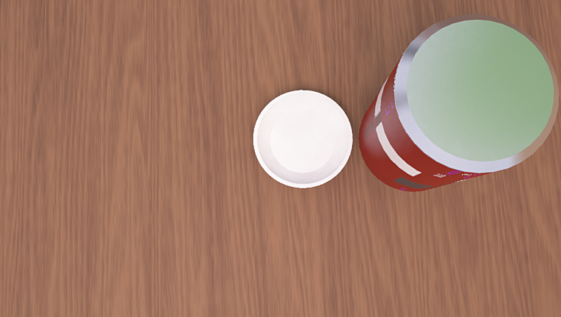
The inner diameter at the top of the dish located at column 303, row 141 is 56 mm.
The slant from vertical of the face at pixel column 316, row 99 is 39°.
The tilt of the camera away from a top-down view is 8°.
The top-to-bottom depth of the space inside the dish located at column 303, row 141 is 8 mm.
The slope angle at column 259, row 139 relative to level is 50°.
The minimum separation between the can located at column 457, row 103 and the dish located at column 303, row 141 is 5 mm.
